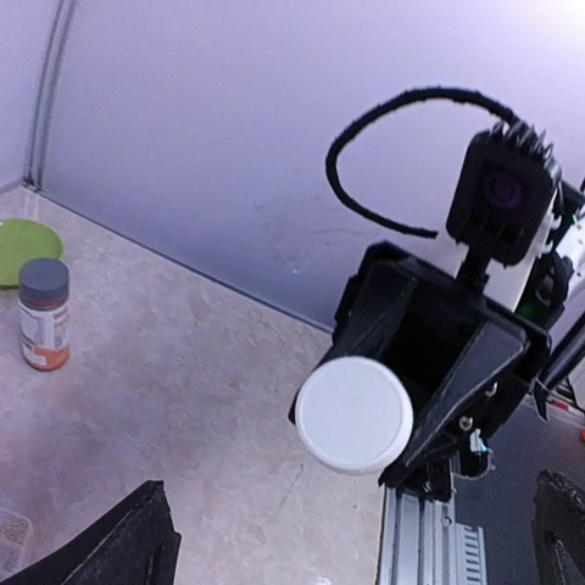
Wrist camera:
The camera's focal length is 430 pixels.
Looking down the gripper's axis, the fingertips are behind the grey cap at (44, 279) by 236 mm.
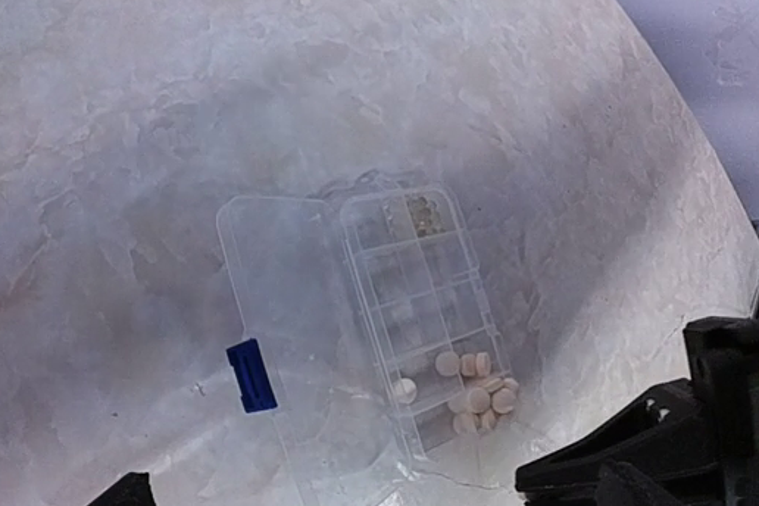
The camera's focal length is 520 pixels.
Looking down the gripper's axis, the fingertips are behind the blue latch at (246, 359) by 78 mm.
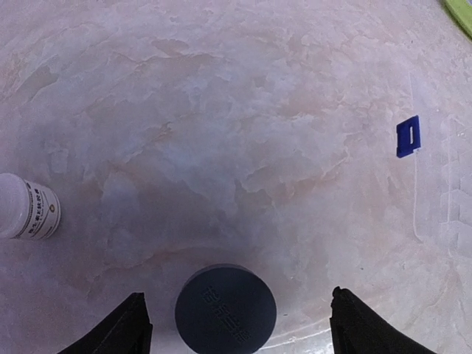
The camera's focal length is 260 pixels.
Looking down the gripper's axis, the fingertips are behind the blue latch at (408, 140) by 72 mm.
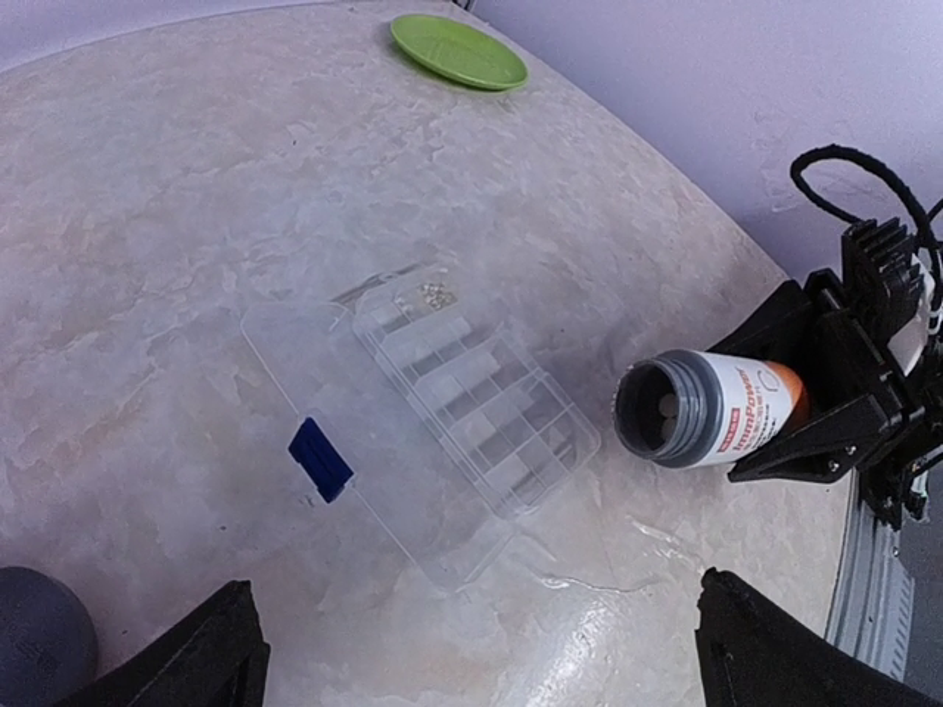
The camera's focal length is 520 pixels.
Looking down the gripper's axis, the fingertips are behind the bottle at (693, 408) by 99 mm.
